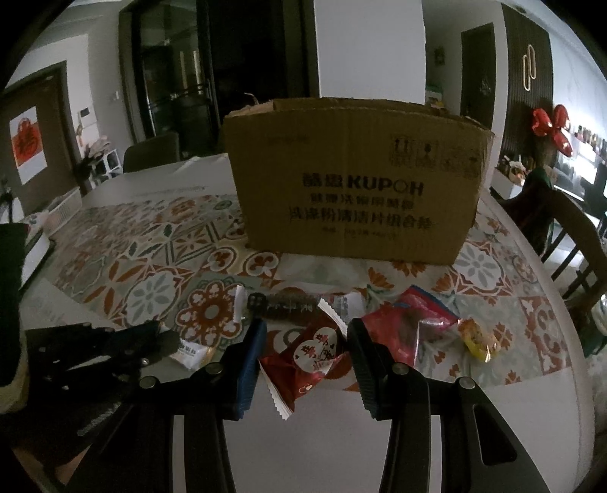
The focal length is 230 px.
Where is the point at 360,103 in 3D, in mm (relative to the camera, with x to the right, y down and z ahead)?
(67, -200, 243)

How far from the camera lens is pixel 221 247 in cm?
27.4

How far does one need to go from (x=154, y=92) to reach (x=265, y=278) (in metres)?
2.020

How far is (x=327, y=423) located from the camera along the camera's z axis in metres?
0.126

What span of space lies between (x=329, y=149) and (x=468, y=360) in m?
0.202

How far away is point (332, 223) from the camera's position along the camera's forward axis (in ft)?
0.707

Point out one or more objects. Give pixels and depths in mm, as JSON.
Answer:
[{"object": "red snack packet", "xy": [309, 358], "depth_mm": 101}, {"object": "small white snack packet", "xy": [190, 351], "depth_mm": 162}]

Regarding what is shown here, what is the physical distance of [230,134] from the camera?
0.169m

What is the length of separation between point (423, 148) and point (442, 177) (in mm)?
30

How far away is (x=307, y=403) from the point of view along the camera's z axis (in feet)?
0.451

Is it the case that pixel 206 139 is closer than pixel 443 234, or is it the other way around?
pixel 443 234

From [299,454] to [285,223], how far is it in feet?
0.644

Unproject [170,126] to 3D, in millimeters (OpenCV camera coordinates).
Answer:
(-1093, -1072, 1402)

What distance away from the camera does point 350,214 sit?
0.205 meters

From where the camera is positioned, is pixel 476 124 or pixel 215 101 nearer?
pixel 476 124

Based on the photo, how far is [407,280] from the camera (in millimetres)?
215

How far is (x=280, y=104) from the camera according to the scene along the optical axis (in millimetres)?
260

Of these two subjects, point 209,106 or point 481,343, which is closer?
point 481,343
